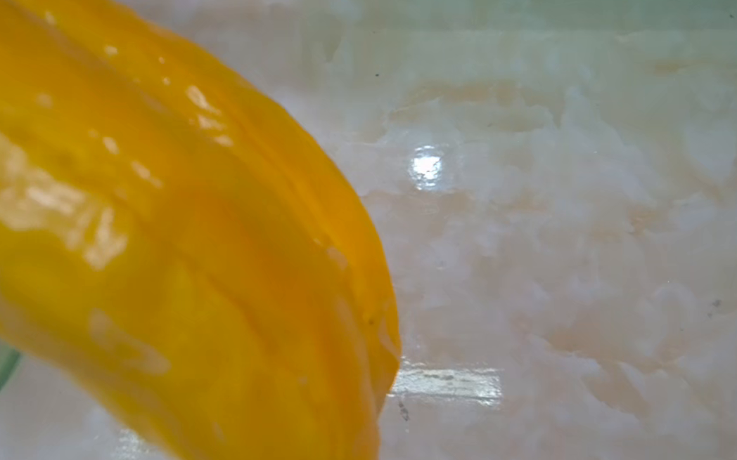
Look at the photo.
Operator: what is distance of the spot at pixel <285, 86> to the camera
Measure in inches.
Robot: Approximately 9.2 in
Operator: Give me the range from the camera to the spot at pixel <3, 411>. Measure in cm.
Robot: Approximately 17.1 cm
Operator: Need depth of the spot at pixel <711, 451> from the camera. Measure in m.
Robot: Approximately 0.212 m
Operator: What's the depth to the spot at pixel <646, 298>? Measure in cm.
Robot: Approximately 22.9 cm
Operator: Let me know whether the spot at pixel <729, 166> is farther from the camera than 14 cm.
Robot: Yes
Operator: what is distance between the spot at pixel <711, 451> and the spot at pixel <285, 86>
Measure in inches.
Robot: Approximately 9.5 in
